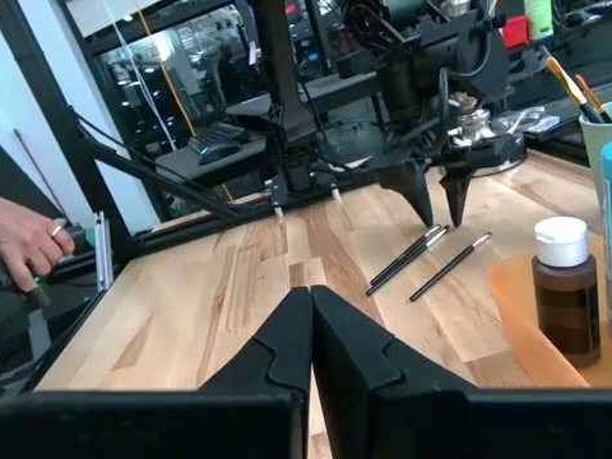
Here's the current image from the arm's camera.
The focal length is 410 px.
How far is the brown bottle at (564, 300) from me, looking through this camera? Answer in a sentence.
The brown bottle at (564, 300) sits about 263mm away.

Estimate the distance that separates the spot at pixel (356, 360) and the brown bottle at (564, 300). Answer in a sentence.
It's about 248mm.

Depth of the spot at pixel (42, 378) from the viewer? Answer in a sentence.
The depth is 472mm.

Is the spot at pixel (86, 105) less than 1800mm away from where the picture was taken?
nope

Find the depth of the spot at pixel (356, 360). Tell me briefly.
Approximately 67mm.

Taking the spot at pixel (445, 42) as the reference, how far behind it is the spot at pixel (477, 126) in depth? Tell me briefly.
Close to 242mm.

